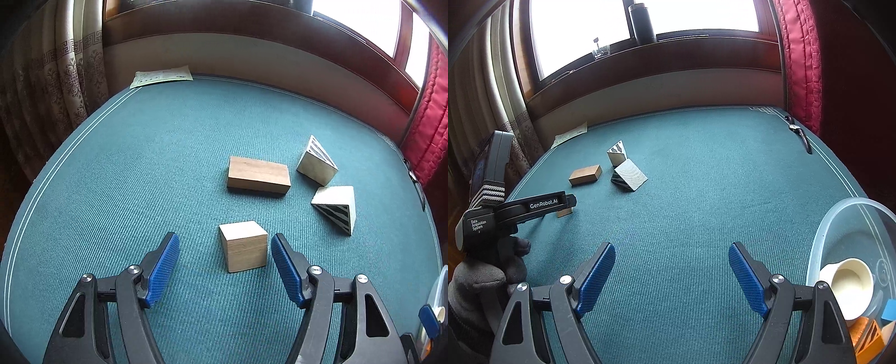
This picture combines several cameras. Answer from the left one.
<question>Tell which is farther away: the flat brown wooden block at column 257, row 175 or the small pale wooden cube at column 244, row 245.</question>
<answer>flat brown wooden block</answer>
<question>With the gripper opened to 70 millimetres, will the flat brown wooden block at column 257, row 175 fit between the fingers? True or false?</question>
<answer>True</answer>
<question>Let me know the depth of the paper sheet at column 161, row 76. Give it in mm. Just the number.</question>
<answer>323</answer>
